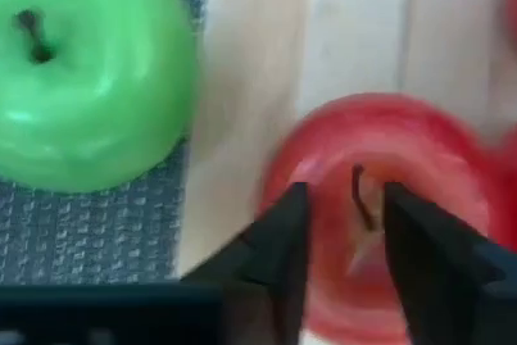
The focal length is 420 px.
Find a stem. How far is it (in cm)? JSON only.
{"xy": [27, 18], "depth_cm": 10.4}
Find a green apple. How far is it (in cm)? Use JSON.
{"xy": [48, 55], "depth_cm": 10.6}
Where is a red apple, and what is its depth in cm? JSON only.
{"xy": [377, 139], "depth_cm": 11.0}
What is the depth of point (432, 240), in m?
0.073
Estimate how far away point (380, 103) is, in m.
0.117
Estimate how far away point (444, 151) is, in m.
0.112
